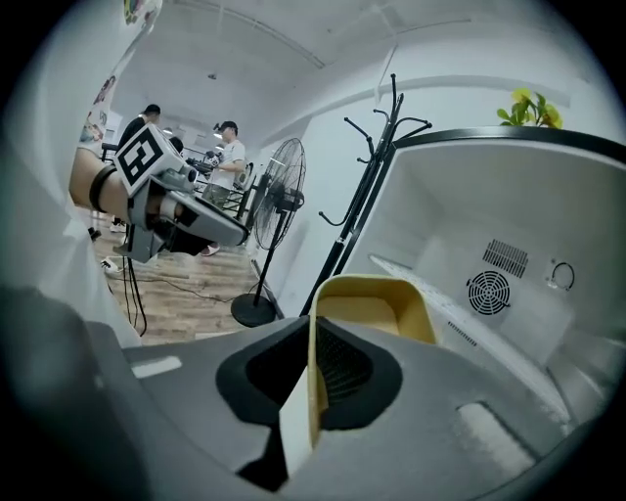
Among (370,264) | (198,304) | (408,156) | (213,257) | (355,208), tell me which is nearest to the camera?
(408,156)

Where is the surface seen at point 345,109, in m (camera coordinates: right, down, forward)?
(0.302, -1.245, 1.060)

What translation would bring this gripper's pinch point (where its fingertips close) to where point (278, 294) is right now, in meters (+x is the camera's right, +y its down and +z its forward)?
(-0.323, 0.416, 1.257)

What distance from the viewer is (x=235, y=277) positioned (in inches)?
62.34

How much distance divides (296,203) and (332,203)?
244mm

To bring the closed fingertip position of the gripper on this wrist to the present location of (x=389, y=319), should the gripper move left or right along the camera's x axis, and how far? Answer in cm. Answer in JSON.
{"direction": "right", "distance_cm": 8.8}

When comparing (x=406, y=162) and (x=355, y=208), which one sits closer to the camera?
(x=406, y=162)

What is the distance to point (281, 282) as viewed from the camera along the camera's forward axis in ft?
4.453

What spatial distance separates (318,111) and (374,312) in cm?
203.2

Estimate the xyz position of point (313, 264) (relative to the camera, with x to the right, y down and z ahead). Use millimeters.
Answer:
(6, 138, 1039)

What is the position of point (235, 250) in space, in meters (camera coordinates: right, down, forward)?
(-1.188, 0.091, 2.126)

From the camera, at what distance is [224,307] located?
3.744 ft

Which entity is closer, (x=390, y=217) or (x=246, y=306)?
(x=390, y=217)

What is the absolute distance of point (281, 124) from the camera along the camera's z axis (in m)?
2.242

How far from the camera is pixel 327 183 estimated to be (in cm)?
108.5

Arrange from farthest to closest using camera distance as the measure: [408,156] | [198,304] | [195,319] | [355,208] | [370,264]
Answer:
[198,304] → [195,319] → [355,208] → [370,264] → [408,156]

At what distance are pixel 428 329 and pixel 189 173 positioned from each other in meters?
0.341

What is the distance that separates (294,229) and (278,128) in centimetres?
228.8

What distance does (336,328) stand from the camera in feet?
0.287

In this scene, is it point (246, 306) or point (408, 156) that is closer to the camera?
point (408, 156)

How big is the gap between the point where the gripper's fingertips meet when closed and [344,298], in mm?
50

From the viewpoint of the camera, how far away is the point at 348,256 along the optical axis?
10.58 inches

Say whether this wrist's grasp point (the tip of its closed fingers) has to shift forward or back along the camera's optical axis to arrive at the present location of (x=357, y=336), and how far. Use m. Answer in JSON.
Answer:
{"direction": "back", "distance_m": 0.033}

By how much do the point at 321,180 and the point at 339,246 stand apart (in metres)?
0.741

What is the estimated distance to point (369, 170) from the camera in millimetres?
551

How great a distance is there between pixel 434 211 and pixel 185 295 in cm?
167.8

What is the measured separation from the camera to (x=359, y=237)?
25.7cm
